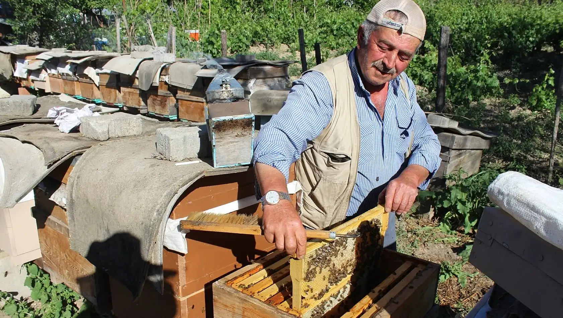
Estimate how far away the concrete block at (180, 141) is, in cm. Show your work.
Endpoints: (156, 147), (210, 144)
Actual size ≈ 36.4 cm
Size in the image = √((210 - 156)² + (147 - 144)²) = 54 px
Focal length ≈ 410 px
Depth = focal length × actual size / size in the image = 410 × 36.4 / 54 = 276.4 cm
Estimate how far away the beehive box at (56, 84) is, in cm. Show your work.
Endpoints: (54, 74), (57, 93)
Actual size ≈ 33.3 cm
Size in the image = √((57 - 54)² + (93 - 74)²) = 19 px
Depth = focal length × actual size / size in the image = 410 × 33.3 / 19 = 718.6 cm
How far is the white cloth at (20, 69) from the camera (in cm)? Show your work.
Endpoints: (22, 59), (20, 77)
Actual size ≈ 34.9 cm
Size in the image = √((22 - 20)² + (77 - 59)²) = 18 px
Depth = focal length × actual size / size in the image = 410 × 34.9 / 18 = 794.9 cm
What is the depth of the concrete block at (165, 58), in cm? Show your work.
Endpoints: (153, 57), (175, 57)
Actual size ≈ 28.7 cm
Size in the image = 175 - 153 = 22 px
Depth = focal length × actual size / size in the image = 410 × 28.7 / 22 = 534.9 cm
